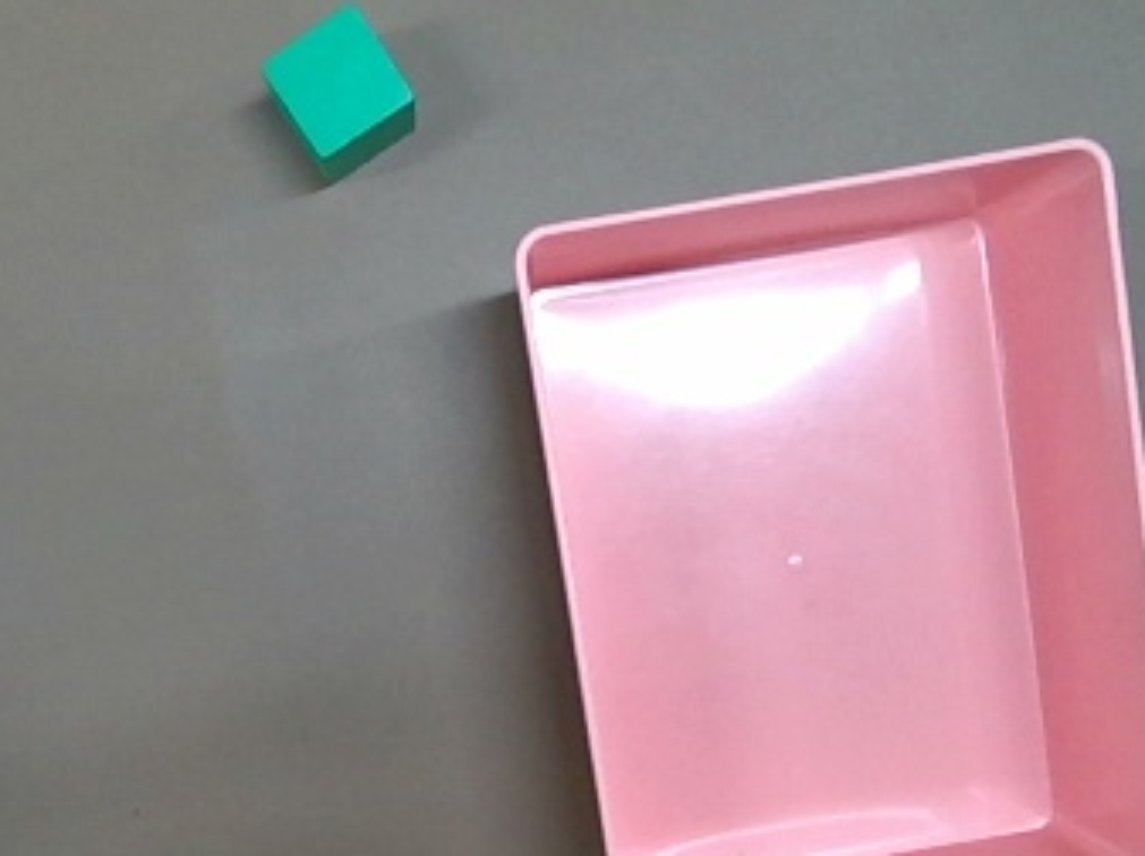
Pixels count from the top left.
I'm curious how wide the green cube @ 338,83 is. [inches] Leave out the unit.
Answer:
1.9
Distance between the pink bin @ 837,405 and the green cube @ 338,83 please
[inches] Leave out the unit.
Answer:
10.7
